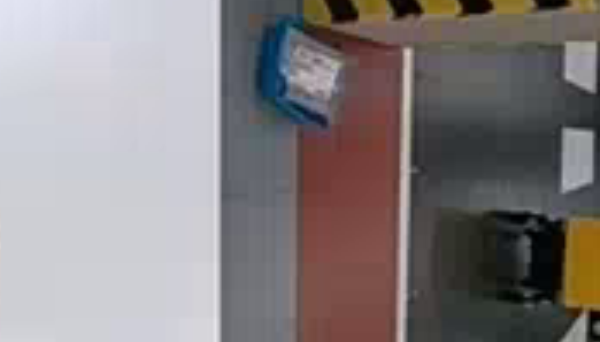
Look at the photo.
Find the depth of the point at column 398, row 323. Roughly is fine. Answer in a sentence. The z-distance from the camera to the point at column 398, row 323 is 3.0 m.
Tell me how far into the scene the point at column 270, row 60 sits, measured from the camera. Roughly is fine. Answer in a sentence. From the viewpoint of this photo, the point at column 270, row 60 is 2.0 m away.
In this photo, does the point at column 156, row 250 lie less than 0.8 m from the point the shot was taken from? Answer yes or no. Yes.
Camera distance of the point at column 136, row 188? Roughly is fine. Answer in a sentence. The distance from the camera to the point at column 136, row 188 is 0.4 m.
what is distance between the point at column 398, row 323 and the point at column 270, row 60
Roughly is fine. Answer in a sentence. The point at column 270, row 60 lies at a distance from the point at column 398, row 323 of about 1.5 m.
Assess if the point at column 494, row 209 is at a larger distance from the camera than the point at column 567, row 316. Answer yes or no. No.
